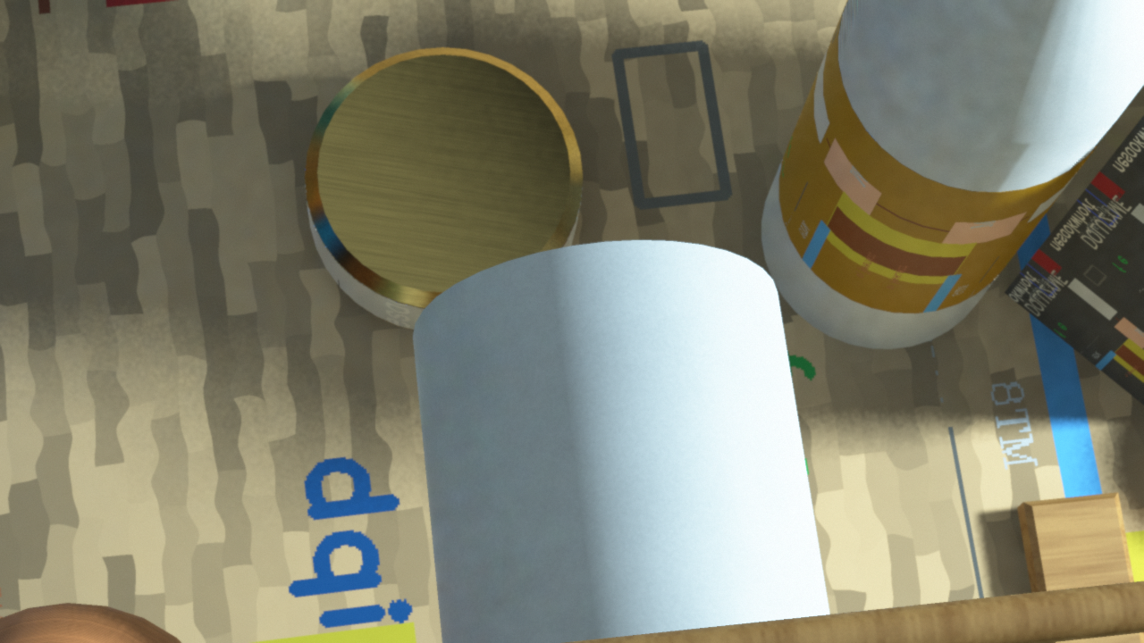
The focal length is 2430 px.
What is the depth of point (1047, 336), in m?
0.772
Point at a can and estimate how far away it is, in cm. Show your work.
Pixel: (437, 177)
Edges: (314, 240), (560, 108)
Apparent size = √((560 − 314)² + (240 − 108)²) = 279 px
Physical size ≈ 8.6 cm
Depth = focal length × physical size ÷ apparent size = 2430 × 8.6 ÷ 279 = 74.9 cm
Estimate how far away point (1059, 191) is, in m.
0.653
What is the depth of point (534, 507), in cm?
43.7
